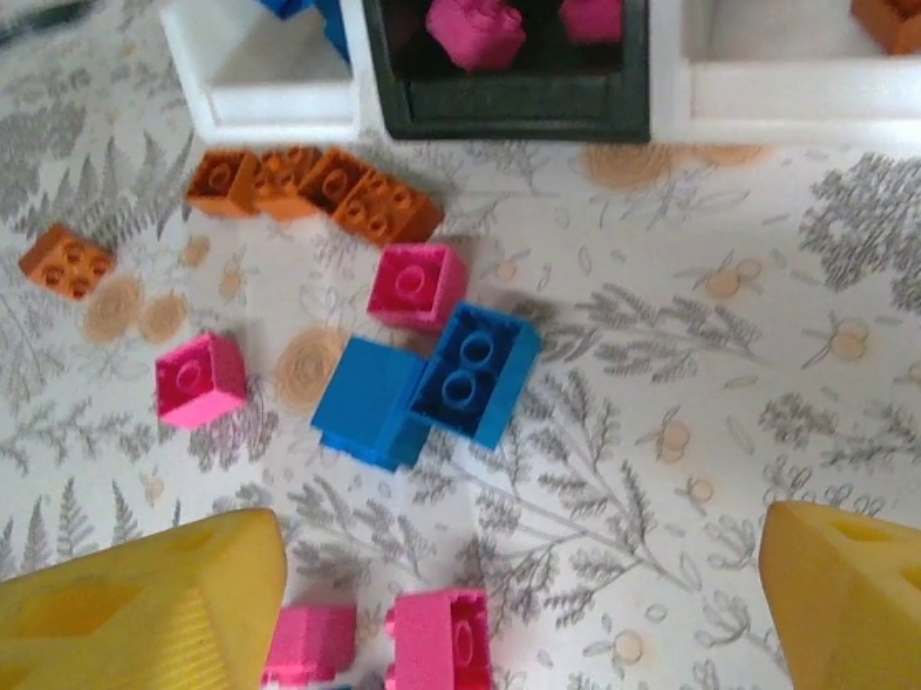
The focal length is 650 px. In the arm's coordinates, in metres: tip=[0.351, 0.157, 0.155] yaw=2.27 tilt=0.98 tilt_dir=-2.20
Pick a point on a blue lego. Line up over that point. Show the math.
Blue lego: pixel (474, 376)
Going straight down, the gripper lands at: (666, 595)
Gap right in the picture ≈ -0.059 m
Gap up in the picture ≈ 0.077 m
Picture right, in the arm's axes = (cos(yaw), sin(yaw)) = (cos(2.27), sin(2.27)) = (-0.644, 0.765)
Picture up, in the arm's axes = (-sin(yaw), cos(yaw)) = (-0.765, -0.644)
Move = gap right · picture right + gap up · picture up = -0.059 · (-0.644, 0.765) + 0.077 · (-0.765, -0.644) = (-0.021, -0.095) m
New position = tip + move = (0.351, 0.157) + (-0.021, -0.095) = (0.330, 0.062) m
Length of the move = √((-0.021)² + (-0.095)²) = 0.097 m
Lined up to begin with (within 0.02 m)? 0.097 ≥ 0.02, so no
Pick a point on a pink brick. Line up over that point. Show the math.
Pink brick: pixel (202, 384)
Going straight down, the gripper lands at: (666, 595)
Gap right in the picture ≈ -0.187 m
Gap up in the picture ≈ 0.091 m
Picture right, in the arm's axes = (cos(yaw), sin(yaw)) = (cos(2.27), sin(2.27)) = (-0.644, 0.765)
Picture up, in the arm's axes = (-sin(yaw), cos(yaw)) = (-0.765, -0.644)
Move = gap right · picture right + gap up · picture up = -0.187 · (-0.644, 0.765) + 0.091 · (-0.765, -0.644) = (0.051, -0.202) m
New position = tip + move = (0.351, 0.157) + (0.051, -0.202) = (0.402, -0.045) m
Length of the move = √(0.051² + (-0.202)²) = 0.208 m
Lined up to begin with (within 0.02 m)? 0.208 ≥ 0.02, so no
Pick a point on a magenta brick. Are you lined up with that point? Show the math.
Magenta brick: pixel (593, 7)
Going straight down, the gripper lands at: (666, 595)
Gap right in the picture ≈ 0.005 m (measured in the arm's xy plane; from this camera angle, the point appears left of the landing spot)
Gap up in the picture ≈ 0.231 m
Picture right, in the arm's axes = (cos(yaw), sin(yaw)) = (cos(2.27), sin(2.27)) = (-0.644, 0.765)
Picture up, in the arm's axes = (-sin(yaw), cos(yaw)) = (-0.765, -0.644)
Move = gap right · picture right + gap up · picture up = 0.005 · (-0.644, 0.765) + 0.231 · (-0.765, -0.644) = (-0.180, -0.145) m
New position = tip + move = (0.351, 0.157) + (-0.180, -0.145) = (0.171, 0.012) m
Length of the move = √((-0.180)² + (-0.145)²) = 0.231 m
Lined up (within 0.02 m)? 0.231 ≥ 0.02, so no
